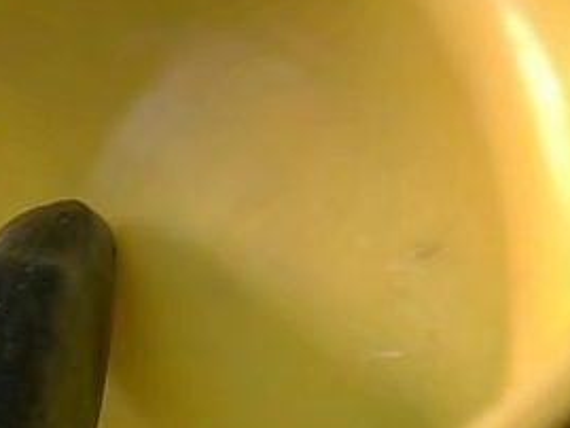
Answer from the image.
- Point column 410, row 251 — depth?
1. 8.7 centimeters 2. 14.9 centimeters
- 1
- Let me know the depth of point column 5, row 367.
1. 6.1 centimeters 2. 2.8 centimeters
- 1
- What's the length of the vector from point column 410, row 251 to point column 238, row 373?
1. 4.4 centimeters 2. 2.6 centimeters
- 2
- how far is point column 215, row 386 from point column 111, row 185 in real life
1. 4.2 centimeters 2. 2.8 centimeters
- 2
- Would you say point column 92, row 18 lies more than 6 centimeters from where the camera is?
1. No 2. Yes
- 2
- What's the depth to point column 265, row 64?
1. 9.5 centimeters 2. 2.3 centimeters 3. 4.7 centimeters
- 1
